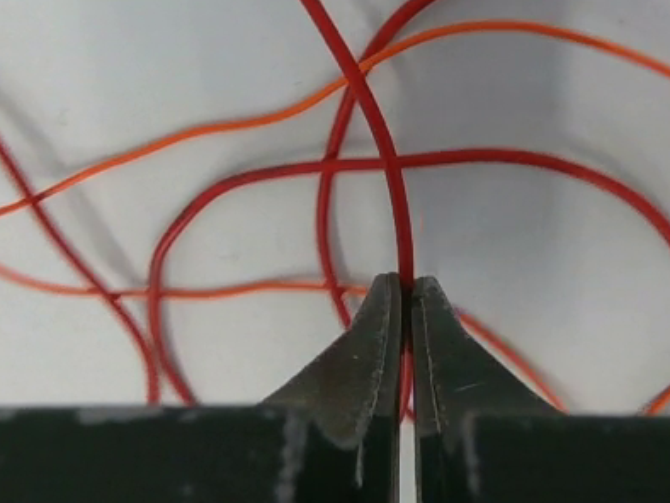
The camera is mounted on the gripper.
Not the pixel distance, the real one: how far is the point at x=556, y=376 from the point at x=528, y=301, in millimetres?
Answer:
That's roughly 23 millimeters.
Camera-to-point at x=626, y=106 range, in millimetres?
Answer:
It's roughly 129 millimeters from the lens.
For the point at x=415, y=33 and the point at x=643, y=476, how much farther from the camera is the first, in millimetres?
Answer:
The point at x=415, y=33 is farther by 105 millimeters.
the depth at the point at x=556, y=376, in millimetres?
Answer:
Roughly 166 millimeters.
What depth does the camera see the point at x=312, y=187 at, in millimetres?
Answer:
That's 162 millimeters.
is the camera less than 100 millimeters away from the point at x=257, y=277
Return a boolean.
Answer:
false
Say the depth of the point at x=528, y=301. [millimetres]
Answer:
It's 158 millimeters away.
